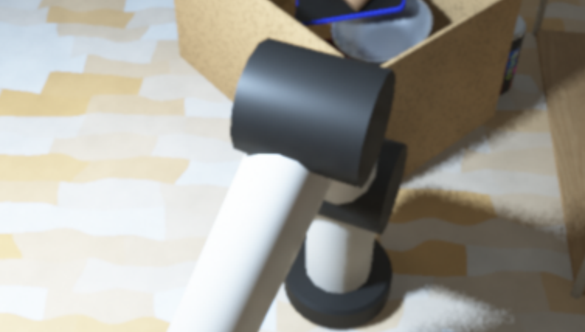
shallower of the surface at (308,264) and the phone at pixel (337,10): surface at (308,264)
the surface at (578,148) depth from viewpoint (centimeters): 109.5
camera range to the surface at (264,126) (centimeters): 59.9
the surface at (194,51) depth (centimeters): 117.8
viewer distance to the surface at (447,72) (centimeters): 98.2
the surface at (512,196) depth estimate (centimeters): 105.2
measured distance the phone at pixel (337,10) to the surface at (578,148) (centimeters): 36.0
